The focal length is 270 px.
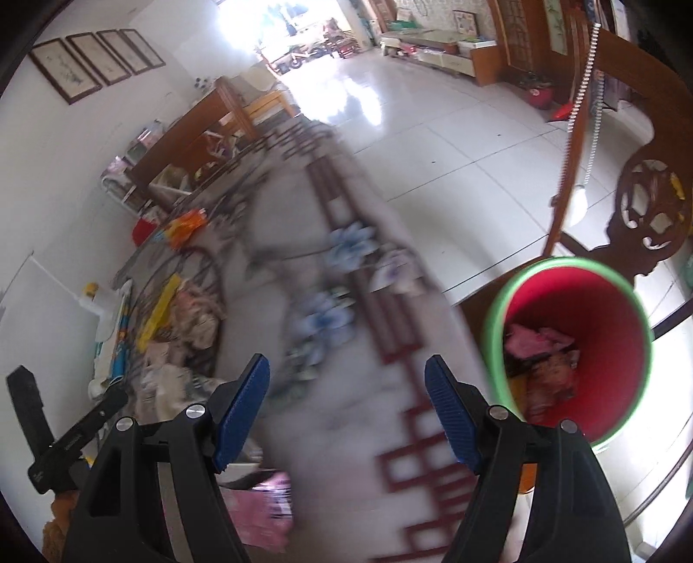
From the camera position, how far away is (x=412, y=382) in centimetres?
20.6

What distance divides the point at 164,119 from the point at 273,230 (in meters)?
1.901

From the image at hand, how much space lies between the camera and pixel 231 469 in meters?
0.184

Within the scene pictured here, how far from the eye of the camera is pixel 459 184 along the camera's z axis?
3.914 ft

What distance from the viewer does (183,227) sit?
17.92 inches

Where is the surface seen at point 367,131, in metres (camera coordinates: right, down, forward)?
(0.151, -1.210, 1.742)

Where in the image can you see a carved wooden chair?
(650, 207)

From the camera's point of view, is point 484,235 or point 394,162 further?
point 394,162

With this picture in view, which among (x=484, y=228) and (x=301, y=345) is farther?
(x=484, y=228)

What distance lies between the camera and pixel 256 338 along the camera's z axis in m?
0.295

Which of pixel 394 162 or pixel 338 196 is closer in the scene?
pixel 338 196

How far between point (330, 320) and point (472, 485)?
0.201 meters

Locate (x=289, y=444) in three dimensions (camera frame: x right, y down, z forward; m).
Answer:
(-0.055, 0.146, 0.222)

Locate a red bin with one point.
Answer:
[607,346]

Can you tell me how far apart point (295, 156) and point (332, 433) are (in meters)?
0.453

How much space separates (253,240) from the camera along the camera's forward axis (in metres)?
0.378

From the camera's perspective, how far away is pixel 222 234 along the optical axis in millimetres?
431

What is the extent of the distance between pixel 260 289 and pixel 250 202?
0.201 metres

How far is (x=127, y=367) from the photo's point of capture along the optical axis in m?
0.419
